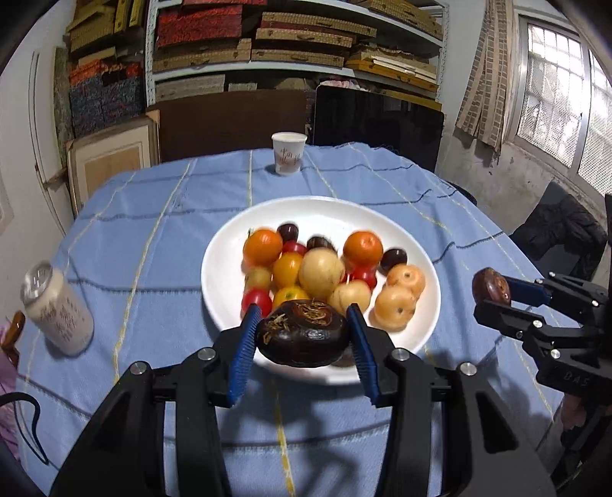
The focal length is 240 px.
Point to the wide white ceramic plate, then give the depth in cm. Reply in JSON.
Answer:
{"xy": [226, 245], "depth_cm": 25.6}

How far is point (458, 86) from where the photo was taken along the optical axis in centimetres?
109.3

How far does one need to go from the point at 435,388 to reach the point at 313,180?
18.17 inches

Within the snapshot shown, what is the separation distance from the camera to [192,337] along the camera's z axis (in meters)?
0.198

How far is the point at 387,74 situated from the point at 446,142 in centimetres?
71.2

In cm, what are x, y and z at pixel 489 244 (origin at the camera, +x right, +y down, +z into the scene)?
(35.9, -1.5, 34.9)

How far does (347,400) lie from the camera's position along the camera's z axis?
6.56 inches

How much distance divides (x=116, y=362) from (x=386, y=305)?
0.883ft

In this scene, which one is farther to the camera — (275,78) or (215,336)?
(275,78)

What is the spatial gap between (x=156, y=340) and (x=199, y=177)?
37.7cm

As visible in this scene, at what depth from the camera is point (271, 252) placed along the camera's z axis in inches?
9.24

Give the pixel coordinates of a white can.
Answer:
(57, 308)

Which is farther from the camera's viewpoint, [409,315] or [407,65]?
[407,65]

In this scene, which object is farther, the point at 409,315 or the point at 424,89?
the point at 424,89

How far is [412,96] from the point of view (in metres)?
1.183

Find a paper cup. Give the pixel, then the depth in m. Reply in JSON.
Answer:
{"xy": [289, 153], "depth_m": 0.444}

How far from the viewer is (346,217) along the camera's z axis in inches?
12.96

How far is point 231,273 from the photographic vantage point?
0.243m

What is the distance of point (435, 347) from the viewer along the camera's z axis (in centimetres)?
20.3

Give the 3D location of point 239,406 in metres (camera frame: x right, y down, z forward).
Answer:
(-0.051, 0.124, 0.154)
